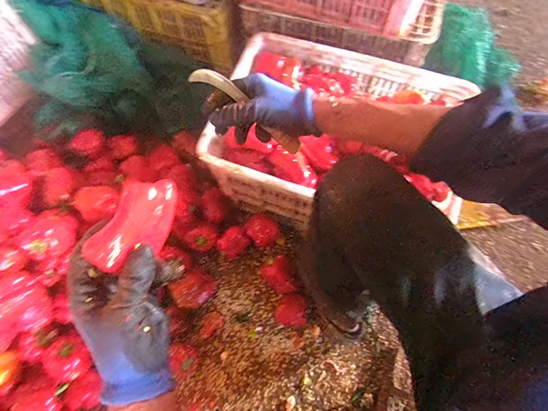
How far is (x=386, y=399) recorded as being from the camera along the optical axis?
2.404 ft

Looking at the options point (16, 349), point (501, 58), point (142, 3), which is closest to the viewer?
point (16, 349)

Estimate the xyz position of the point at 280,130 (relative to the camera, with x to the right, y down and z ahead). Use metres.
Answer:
(0.009, -0.106, 0.453)

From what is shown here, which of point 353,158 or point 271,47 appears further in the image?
point 271,47

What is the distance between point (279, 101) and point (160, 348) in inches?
12.38

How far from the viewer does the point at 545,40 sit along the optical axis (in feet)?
3.972

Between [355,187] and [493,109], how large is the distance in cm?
16.2

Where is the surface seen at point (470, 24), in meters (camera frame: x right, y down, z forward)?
(0.606, -0.560, 0.982)

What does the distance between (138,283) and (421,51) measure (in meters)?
0.847

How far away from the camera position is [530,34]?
121.5 cm

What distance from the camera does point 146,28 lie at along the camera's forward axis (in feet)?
3.262

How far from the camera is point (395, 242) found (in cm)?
39.5

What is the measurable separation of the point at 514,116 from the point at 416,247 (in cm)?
17.2

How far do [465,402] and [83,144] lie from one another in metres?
1.028

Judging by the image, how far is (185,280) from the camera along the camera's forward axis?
0.778m

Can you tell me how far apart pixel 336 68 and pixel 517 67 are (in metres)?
0.733

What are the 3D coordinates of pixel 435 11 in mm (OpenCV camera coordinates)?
(408, -491, 803)

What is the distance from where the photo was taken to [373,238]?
40.2 centimetres

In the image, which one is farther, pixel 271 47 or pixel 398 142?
pixel 271 47

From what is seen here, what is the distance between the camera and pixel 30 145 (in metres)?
1.083

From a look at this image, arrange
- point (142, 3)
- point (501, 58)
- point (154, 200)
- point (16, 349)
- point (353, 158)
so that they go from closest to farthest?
point (154, 200) → point (353, 158) → point (16, 349) → point (142, 3) → point (501, 58)

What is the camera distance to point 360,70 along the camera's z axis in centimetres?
75.2

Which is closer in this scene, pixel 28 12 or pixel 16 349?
pixel 16 349
